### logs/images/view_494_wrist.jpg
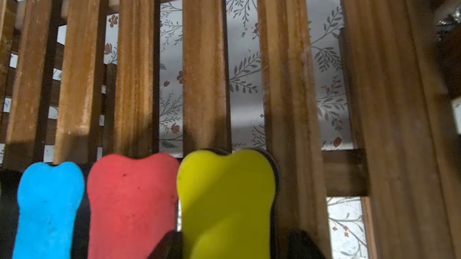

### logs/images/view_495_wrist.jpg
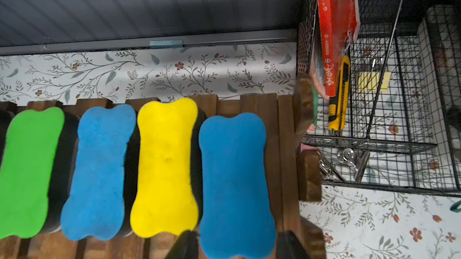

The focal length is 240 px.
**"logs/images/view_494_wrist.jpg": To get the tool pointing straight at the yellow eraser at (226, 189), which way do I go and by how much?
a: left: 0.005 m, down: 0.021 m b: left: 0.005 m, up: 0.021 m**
b

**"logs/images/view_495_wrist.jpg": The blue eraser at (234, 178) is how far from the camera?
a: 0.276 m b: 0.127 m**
b

